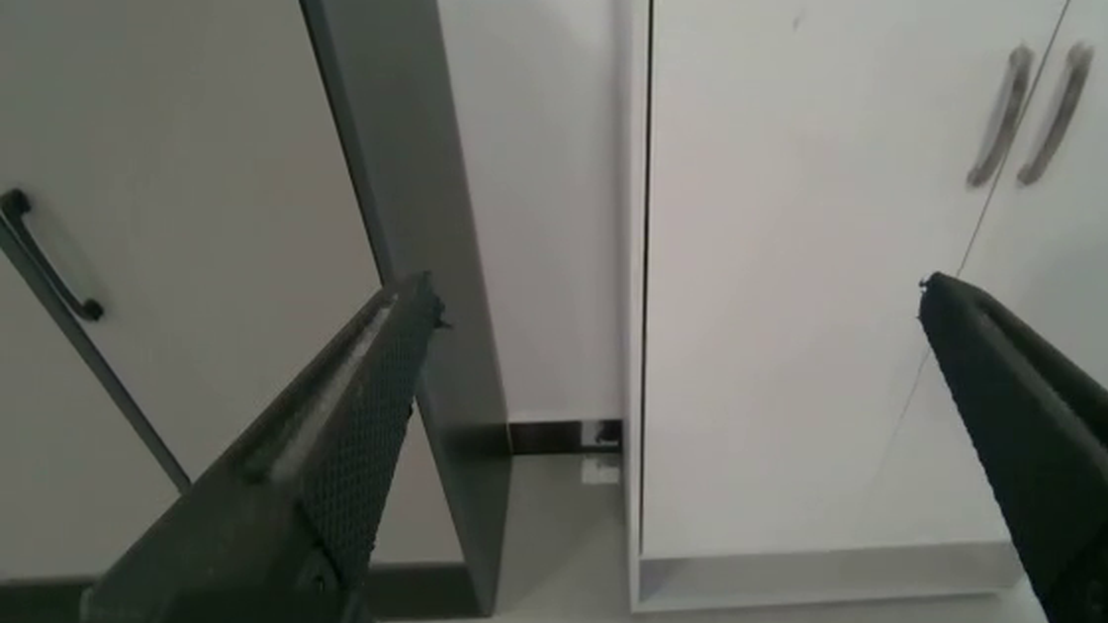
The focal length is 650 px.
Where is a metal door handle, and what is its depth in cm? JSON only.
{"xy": [1021, 58], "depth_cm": 32.7}
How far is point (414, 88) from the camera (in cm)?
45.2
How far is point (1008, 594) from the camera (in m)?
0.705
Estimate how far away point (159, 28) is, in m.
0.310
